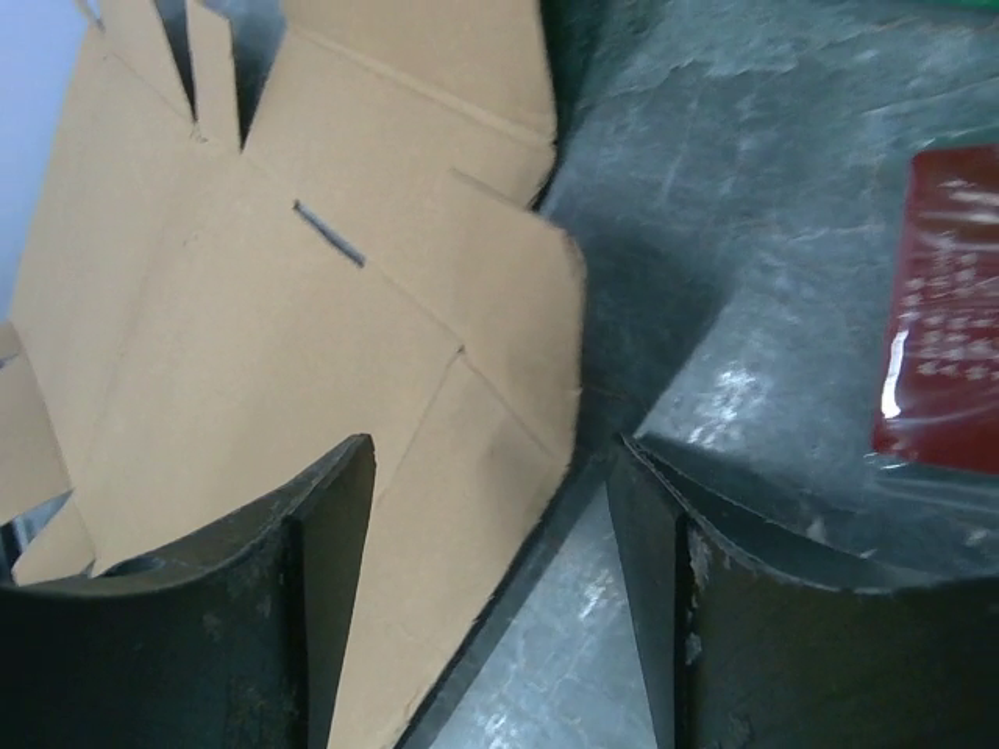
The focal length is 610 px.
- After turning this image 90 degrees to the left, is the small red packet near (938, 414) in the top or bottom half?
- top
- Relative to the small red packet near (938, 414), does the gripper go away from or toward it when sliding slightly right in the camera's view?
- toward
